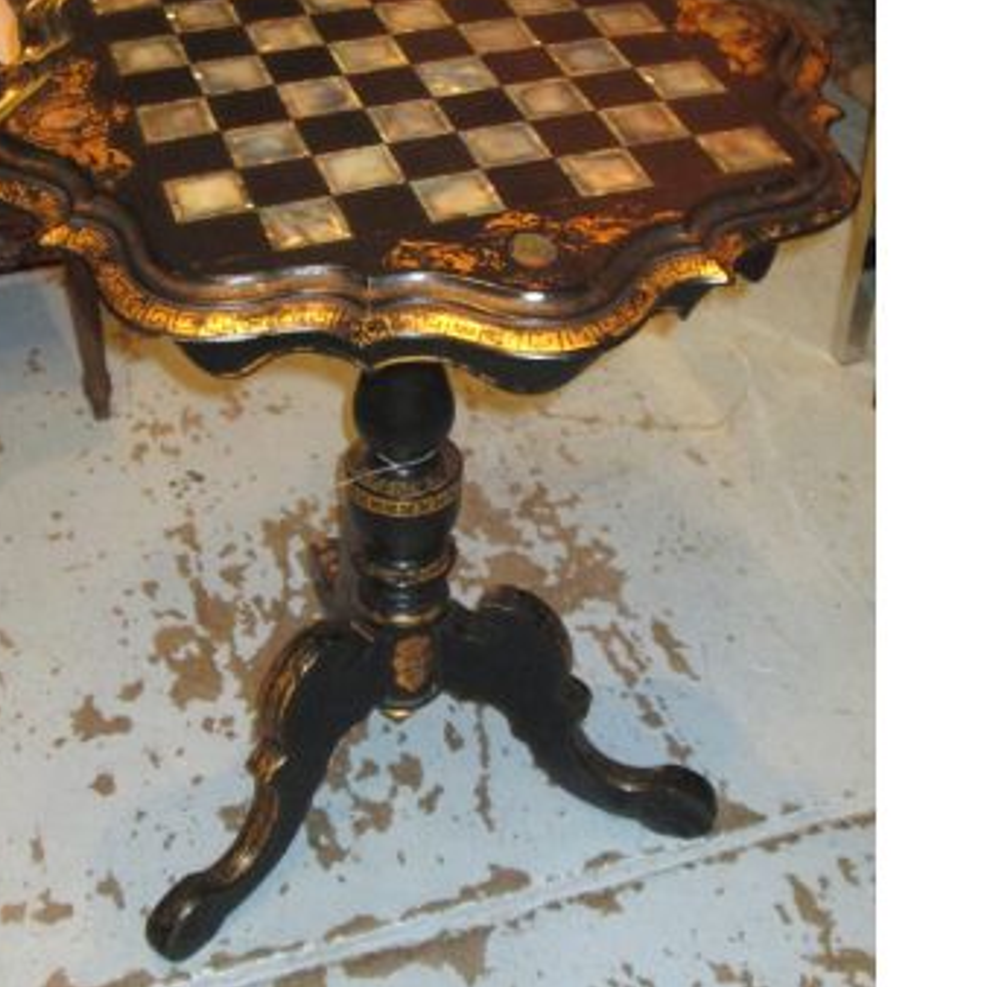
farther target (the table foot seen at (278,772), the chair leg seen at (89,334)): chair leg
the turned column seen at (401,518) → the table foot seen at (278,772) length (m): 0.2
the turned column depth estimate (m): 1.5
